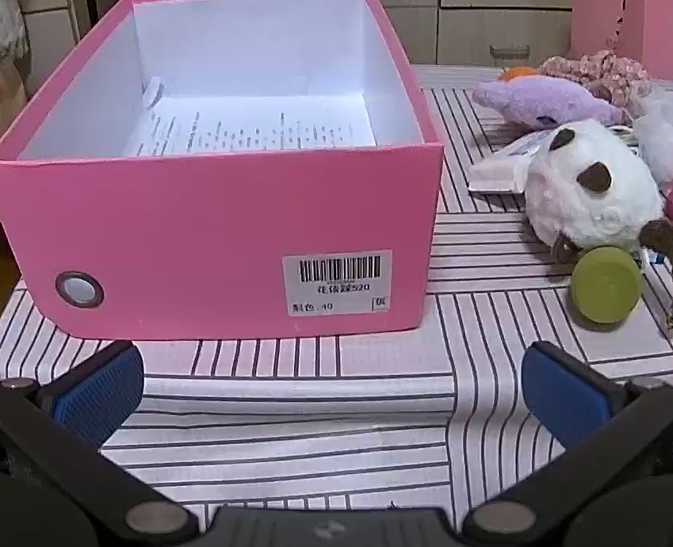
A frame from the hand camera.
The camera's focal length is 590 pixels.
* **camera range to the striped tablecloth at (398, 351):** 29.6cm
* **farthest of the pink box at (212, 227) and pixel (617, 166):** pixel (617, 166)
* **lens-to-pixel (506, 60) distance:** 127.9cm
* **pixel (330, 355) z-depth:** 29.4cm
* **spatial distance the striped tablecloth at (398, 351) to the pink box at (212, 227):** 11.2cm
